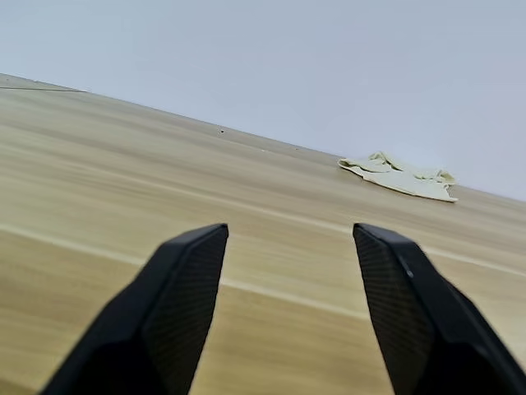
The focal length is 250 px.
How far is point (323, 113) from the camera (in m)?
0.547
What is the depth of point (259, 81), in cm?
53.2
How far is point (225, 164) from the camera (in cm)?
37.6
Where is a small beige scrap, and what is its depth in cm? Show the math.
Position in the image: (380, 169)
Endpoints: (346, 158), (447, 188)
Size in the image = sqrt((447 - 346)**2 + (188 - 158)**2) = 105 px
Real size ~ 21.5 cm
Depth = focal length * real size / size in the image = 250 * 21.5 / 105 = 51.2 cm
